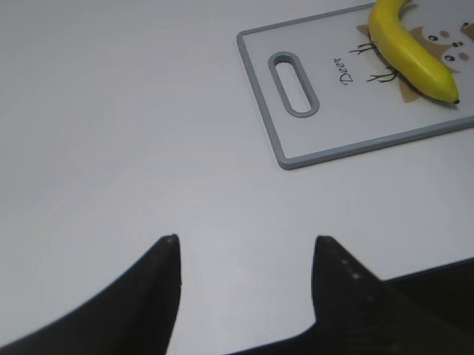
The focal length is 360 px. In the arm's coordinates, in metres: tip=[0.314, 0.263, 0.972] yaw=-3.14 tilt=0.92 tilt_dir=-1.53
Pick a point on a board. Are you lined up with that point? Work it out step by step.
Board: at (326, 125)
Going straight down, the gripper lands at: (251, 343)
Gap right in the image: about 0.083 m
Gap up in the image: about 0.218 m
Image right, in the arm's axes = (cos(yaw), sin(yaw)) = (cos(-3.14), sin(-3.14)) = (-1.000, -0.002)
Image up, in the arm's axes = (-sin(yaw), cos(yaw)) = (0.002, -1.000)
Move = gap right * image right + gap up * image up = 0.083 * (-1.000, -0.002) + 0.218 * (0.002, -1.000) = (-0.083, -0.218) m
New position = tip + move = (0.314, 0.263) + (-0.083, -0.218) = (0.231, 0.045) m
Length of the move = sqrt((-0.083)^2 + (-0.218)^2) = 0.233 m
Lined up (within 0.02 m)? 0.233 >= 0.02, so no
